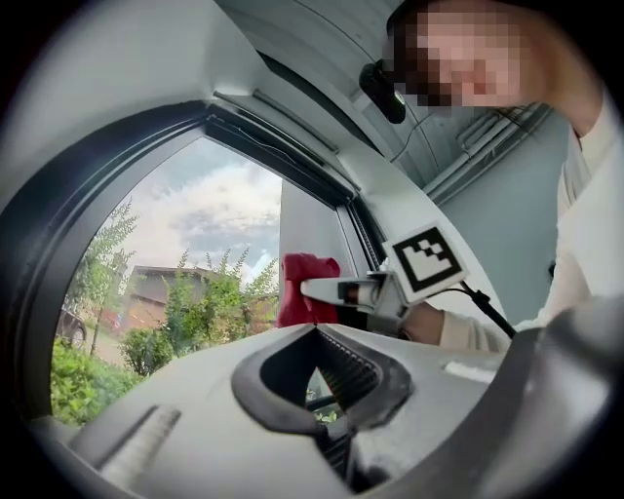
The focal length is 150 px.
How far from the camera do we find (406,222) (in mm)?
489

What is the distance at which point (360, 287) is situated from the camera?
15.3 centimetres

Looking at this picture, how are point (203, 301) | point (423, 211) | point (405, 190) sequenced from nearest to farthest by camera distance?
point (423, 211)
point (405, 190)
point (203, 301)

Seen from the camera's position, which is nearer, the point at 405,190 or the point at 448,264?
the point at 448,264

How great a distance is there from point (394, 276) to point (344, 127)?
134.2 cm

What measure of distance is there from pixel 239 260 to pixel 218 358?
2489 millimetres

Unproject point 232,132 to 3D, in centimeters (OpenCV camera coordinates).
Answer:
(-25.5, -37.3, 35.8)

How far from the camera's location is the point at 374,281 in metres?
0.146

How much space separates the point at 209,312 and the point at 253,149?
222.4cm

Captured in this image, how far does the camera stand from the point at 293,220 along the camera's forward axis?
1.308 metres

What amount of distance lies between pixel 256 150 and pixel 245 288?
2.131m

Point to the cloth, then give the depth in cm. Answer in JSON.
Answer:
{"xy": [294, 307], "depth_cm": 19.5}

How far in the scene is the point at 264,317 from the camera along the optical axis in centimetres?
209.1

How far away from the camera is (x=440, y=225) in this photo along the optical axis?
0.389ft

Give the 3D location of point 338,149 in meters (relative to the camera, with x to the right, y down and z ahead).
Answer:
(0.206, -0.804, 1.038)

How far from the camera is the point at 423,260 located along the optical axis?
0.116 meters

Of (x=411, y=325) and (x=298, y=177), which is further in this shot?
(x=298, y=177)

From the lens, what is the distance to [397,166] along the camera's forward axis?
1.348 meters
